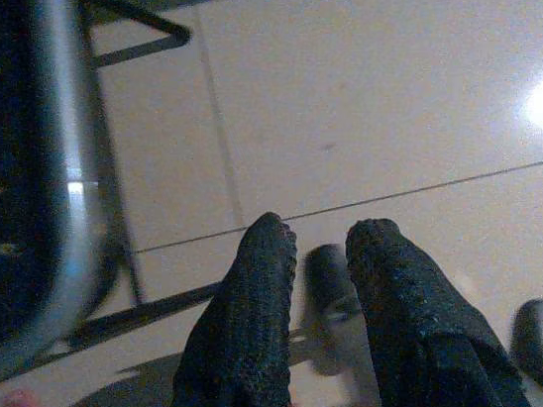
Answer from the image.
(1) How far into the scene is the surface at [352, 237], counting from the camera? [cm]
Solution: 9.9 cm.
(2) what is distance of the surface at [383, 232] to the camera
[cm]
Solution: 8.9 cm.
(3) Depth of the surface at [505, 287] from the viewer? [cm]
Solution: 59.9 cm.
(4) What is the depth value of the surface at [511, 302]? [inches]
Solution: 23.6 in.
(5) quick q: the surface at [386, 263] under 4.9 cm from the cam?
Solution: No.
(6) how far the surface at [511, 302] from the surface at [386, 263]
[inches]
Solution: 25.4 in.
